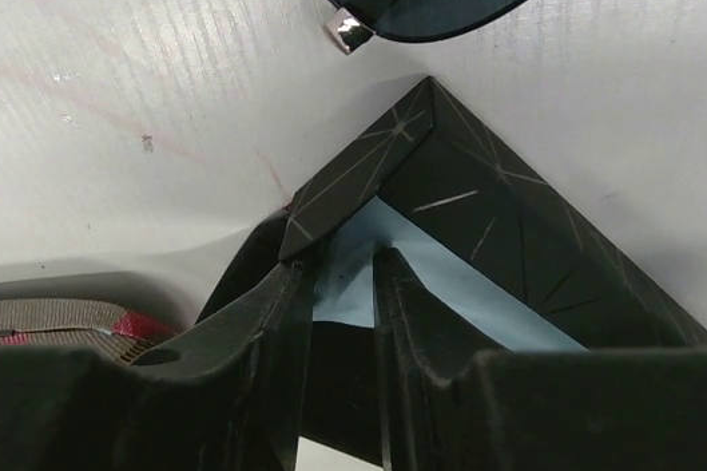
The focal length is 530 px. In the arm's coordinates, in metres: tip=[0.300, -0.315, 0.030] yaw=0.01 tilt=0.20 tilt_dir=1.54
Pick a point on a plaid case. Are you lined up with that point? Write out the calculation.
Plaid case: at (32, 320)
Where the gripper would land: (347, 257)
Gap right in the image ≈ -0.099 m
Gap up in the image ≈ -0.025 m
Image right, in the arm's axes = (cos(yaw), sin(yaw)) = (cos(0.01), sin(0.01)) = (1.000, 0.010)
Image up, in the arm's axes = (-sin(yaw), cos(yaw)) = (-0.010, 1.000)
Move = gap right × image right + gap up × image up = -0.099 × (1.000, 0.010) + (-0.025) × (-0.010, 1.000) = (-0.099, -0.026) m
Goal = tip + move = (0.300, -0.315) + (-0.099, -0.026) = (0.201, -0.341) m
Length of the move = √((-0.099)² + (-0.026)²) = 0.102 m
Lined up (within 0.02 m)? 0.102 ≥ 0.02, so no
